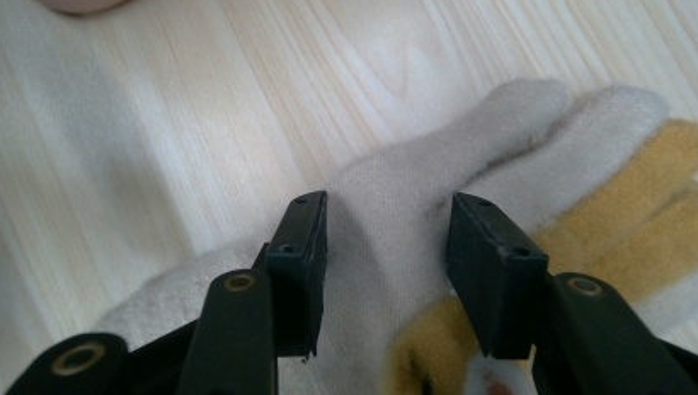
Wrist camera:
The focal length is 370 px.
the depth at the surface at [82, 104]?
about 0.143 m
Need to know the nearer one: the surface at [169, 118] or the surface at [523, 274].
the surface at [523, 274]
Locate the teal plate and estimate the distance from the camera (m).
I'd need a view that shows the teal plate, and this one doesn't.
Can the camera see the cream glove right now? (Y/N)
Y
